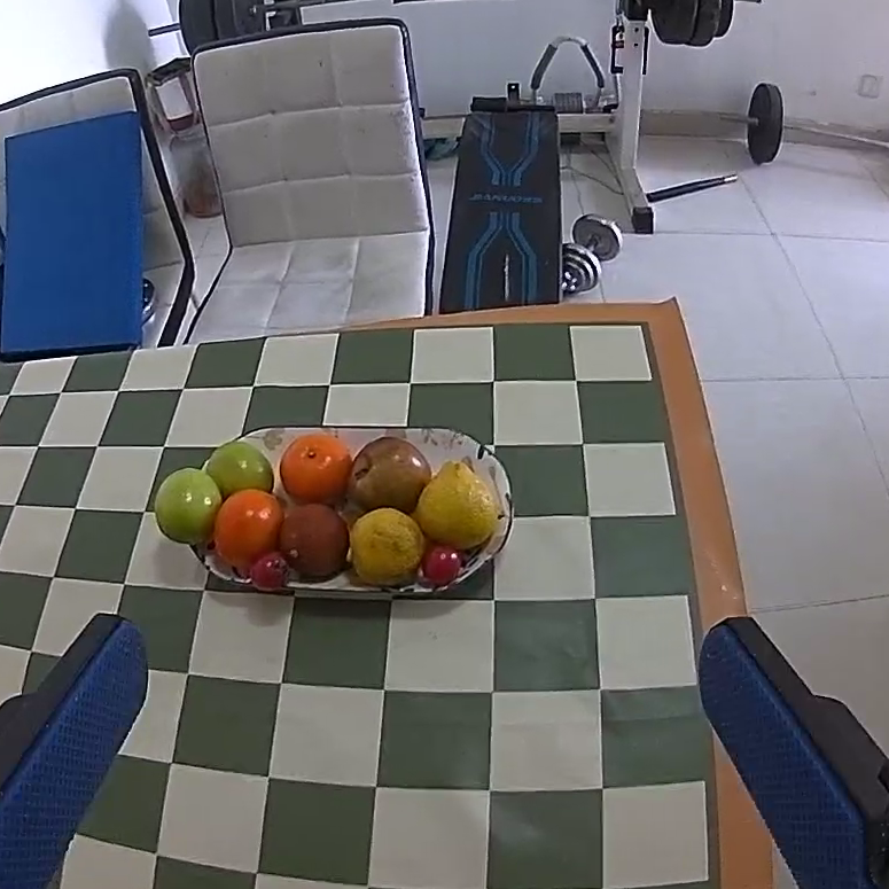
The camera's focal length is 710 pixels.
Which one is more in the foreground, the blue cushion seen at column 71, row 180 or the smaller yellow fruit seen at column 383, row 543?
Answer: The smaller yellow fruit
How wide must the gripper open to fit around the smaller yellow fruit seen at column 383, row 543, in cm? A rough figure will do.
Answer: 6 cm
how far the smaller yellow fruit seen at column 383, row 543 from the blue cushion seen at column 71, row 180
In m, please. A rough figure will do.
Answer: 1.02 m
